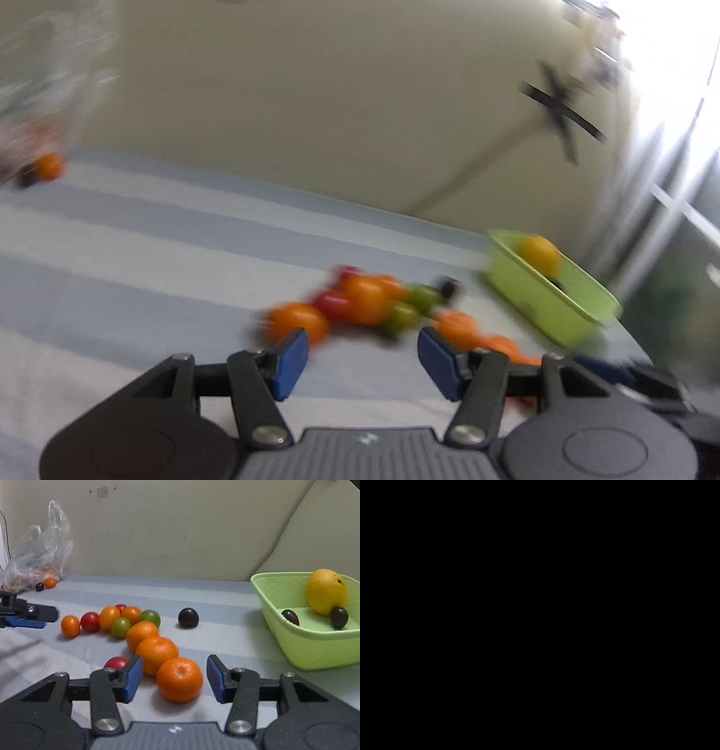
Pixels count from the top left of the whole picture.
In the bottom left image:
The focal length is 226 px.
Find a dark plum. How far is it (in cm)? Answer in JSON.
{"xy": [188, 617], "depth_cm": 29.1}
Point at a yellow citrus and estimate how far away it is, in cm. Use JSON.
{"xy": [326, 590], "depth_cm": 24.6}
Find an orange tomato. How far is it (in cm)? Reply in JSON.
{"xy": [50, 583], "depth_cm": 53.6}
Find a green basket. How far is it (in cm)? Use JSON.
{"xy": [330, 651], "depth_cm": 16.5}
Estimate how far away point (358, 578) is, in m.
0.359
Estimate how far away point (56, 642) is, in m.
0.296
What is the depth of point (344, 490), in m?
0.297
